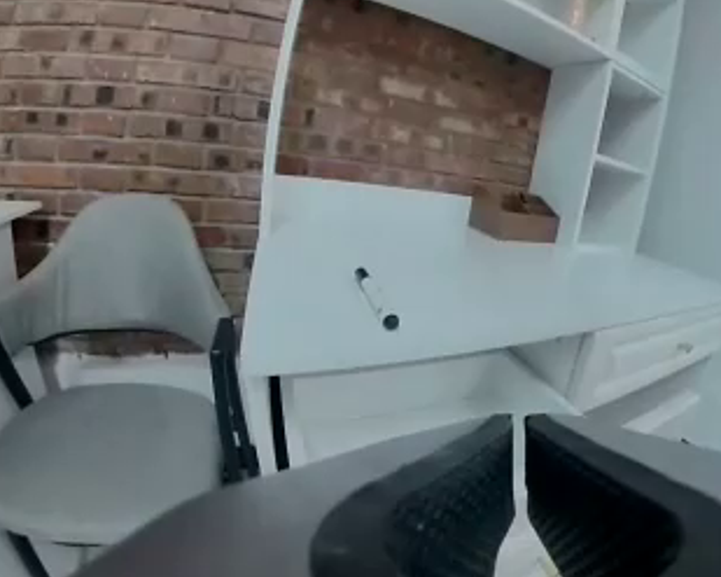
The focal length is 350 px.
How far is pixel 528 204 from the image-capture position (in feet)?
2.75

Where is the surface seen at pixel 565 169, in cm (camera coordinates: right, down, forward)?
(52.1, -31.7, 78.1)

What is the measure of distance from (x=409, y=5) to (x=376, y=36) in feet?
0.40

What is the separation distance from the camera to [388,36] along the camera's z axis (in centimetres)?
77.7

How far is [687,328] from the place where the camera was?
475 mm

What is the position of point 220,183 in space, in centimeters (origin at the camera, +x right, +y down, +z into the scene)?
(-34.0, -23.5, 85.9)

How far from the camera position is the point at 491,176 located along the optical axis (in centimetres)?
98.2

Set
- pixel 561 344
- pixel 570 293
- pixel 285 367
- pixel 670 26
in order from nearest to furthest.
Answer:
pixel 285 367 < pixel 561 344 < pixel 570 293 < pixel 670 26

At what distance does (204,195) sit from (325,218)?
12.18 inches

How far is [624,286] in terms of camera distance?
1.782 ft

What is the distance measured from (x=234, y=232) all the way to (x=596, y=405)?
867 millimetres

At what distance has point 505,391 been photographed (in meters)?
0.53

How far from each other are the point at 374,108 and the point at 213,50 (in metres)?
0.40

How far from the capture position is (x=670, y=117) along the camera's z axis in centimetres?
82.9

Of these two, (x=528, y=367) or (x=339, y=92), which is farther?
(x=339, y=92)

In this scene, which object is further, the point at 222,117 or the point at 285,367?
the point at 222,117

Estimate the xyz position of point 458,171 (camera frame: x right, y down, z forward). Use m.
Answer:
(0.266, -0.337, 0.958)

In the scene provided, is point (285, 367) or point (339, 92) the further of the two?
point (339, 92)

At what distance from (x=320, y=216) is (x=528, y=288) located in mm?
501

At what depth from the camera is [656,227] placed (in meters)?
0.94

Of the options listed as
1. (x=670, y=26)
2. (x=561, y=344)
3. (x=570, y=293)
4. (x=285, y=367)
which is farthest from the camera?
(x=670, y=26)

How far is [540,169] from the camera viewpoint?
88.5cm

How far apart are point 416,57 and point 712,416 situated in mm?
1506
